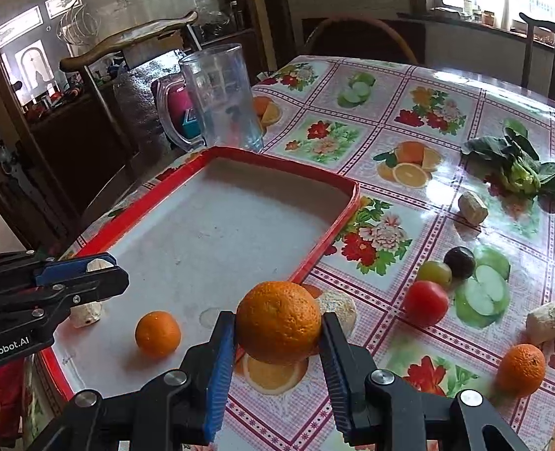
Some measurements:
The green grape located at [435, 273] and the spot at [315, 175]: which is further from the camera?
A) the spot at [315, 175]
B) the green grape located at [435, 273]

A) the spot at [315, 175]

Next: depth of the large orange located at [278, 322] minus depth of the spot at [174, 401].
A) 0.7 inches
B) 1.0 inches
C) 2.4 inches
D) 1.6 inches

D) 1.6 inches

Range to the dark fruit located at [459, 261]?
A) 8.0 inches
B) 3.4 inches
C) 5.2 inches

A) 8.0 inches

